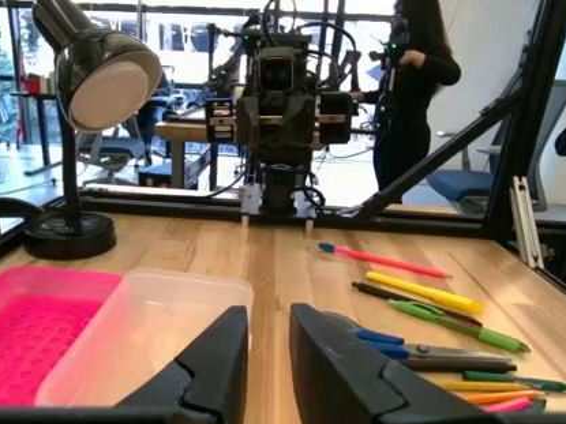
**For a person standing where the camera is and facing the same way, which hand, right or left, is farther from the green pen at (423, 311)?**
left

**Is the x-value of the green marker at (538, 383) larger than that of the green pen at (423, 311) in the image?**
yes

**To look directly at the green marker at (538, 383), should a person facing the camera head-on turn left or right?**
left

